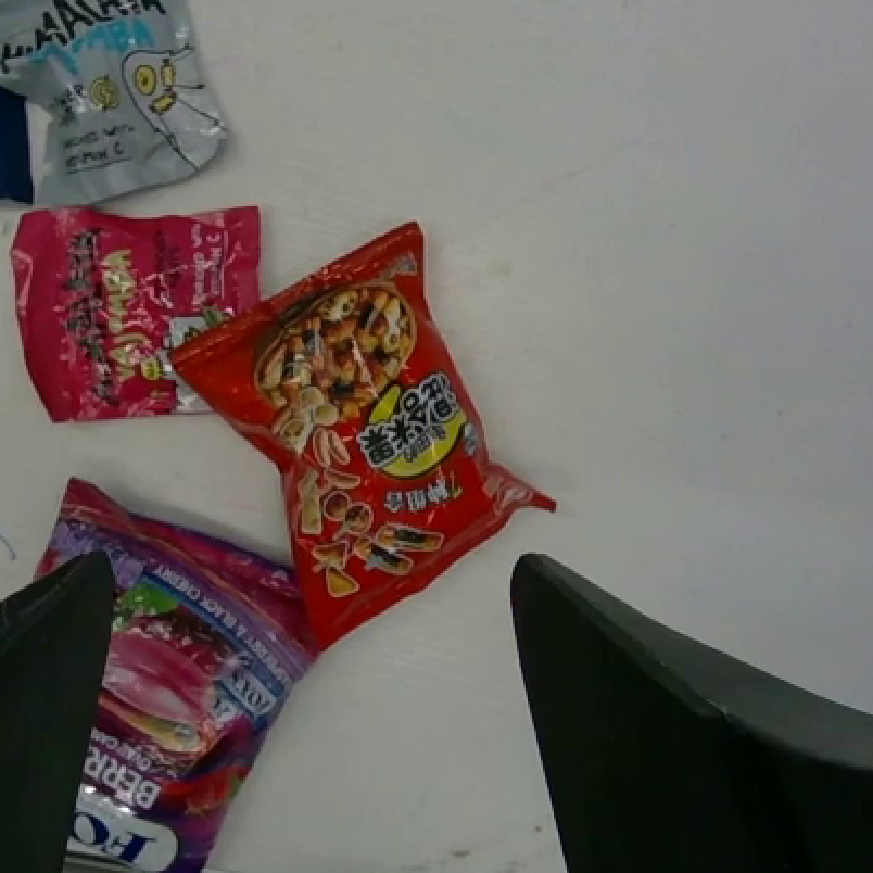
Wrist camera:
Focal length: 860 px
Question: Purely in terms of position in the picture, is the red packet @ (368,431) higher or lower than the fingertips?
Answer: Higher

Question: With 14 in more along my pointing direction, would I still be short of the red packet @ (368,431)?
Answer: No

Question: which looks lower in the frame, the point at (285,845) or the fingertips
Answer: The point at (285,845)

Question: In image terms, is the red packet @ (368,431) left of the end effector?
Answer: No

